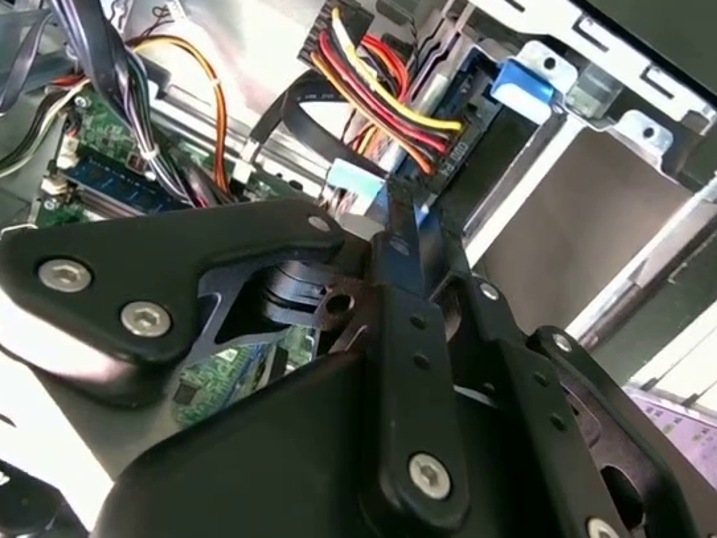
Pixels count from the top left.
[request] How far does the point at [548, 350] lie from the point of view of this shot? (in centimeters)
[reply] about 11.4 cm
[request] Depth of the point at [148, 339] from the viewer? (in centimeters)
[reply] about 6.9 cm
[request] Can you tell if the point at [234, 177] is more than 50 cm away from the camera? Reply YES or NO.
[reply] NO
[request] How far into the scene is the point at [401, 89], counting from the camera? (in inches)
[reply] about 7.9 in
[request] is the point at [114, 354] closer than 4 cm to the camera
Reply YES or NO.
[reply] NO
